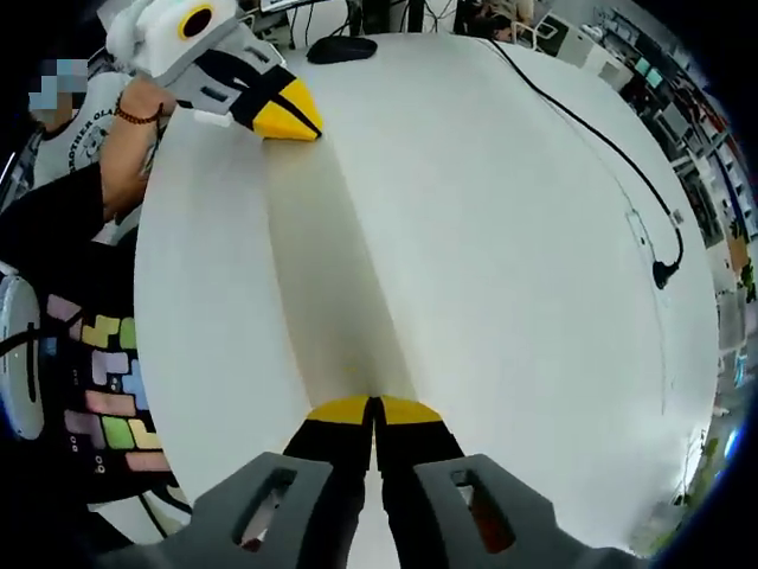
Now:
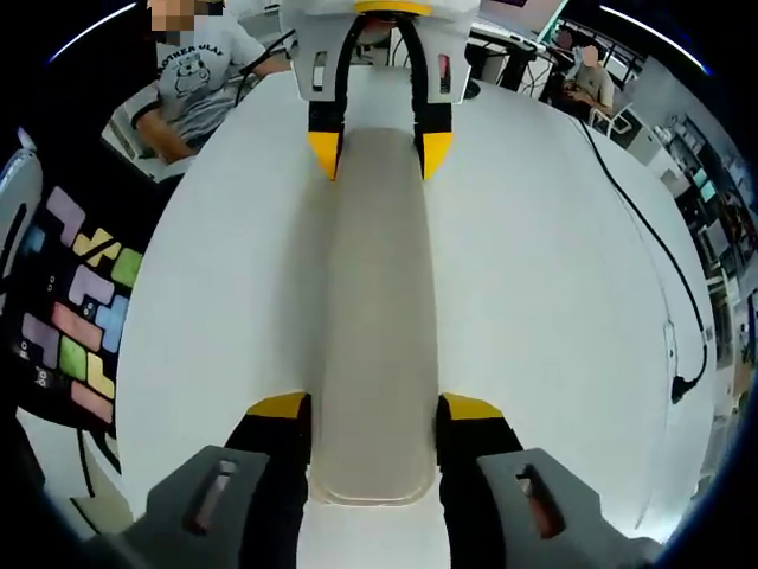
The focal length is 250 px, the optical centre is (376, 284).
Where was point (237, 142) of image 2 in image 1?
[172, 179]
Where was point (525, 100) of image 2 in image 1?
[429, 37]
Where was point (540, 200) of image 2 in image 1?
[455, 132]
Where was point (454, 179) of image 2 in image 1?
[365, 141]
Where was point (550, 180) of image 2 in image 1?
[463, 109]
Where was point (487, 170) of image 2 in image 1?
[396, 121]
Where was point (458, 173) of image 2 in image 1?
[369, 134]
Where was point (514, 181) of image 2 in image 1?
[425, 123]
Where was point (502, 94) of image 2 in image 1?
[404, 38]
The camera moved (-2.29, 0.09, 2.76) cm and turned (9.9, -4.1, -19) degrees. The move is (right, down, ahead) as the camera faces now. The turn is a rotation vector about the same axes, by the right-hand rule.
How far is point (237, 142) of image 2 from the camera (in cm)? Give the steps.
Match in image 1: (172, 179)
Lens distortion: too large to triangulate
Depth ≈ 20.3 cm
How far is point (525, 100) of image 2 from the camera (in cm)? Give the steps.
Match in image 1: (429, 37)
Lens distortion: too large to triangulate
Depth ≈ 29.4 cm
